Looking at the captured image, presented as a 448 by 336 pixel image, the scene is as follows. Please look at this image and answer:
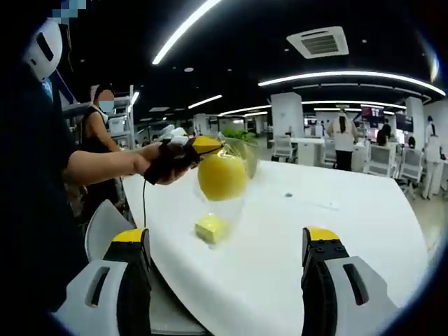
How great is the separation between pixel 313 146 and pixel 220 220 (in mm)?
2986

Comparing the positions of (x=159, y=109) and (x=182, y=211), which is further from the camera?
(x=159, y=109)

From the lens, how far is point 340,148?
2.043 meters

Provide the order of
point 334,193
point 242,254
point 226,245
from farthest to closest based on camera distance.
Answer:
point 334,193 > point 226,245 > point 242,254

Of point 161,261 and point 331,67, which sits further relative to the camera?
point 331,67

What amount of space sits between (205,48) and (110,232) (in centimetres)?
331.7

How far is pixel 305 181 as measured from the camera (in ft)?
2.507

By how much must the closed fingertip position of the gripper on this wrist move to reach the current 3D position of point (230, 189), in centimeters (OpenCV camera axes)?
(-0.3, -2.0, 9.5)

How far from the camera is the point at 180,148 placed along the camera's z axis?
265 millimetres

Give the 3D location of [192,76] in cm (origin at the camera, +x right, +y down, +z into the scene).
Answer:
(-93.1, -250.6, 355.9)

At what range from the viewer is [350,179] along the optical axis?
685 mm

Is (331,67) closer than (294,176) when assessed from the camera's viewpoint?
No

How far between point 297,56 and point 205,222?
12.380 feet

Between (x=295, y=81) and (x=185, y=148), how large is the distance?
533.6cm

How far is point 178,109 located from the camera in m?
5.391

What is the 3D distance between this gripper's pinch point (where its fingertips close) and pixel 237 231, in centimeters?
34.4

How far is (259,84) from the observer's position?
13.254ft

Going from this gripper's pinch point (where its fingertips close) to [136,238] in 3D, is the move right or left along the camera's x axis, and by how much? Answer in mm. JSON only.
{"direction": "left", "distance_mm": 75}

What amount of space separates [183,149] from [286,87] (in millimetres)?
5873

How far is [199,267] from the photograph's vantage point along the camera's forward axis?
30.0 centimetres

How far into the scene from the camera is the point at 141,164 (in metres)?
0.280

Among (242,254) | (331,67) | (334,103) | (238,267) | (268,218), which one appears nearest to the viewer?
(238,267)

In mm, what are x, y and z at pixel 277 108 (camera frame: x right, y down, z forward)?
(2010, -2216, 5237)

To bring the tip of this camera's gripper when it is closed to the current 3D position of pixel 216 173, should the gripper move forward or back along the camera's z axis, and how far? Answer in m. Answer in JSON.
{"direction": "forward", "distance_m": 0.097}

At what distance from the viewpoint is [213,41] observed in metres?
2.112

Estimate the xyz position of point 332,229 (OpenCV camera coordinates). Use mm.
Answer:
(343, 203, 348)

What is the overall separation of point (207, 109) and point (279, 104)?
281.9 cm
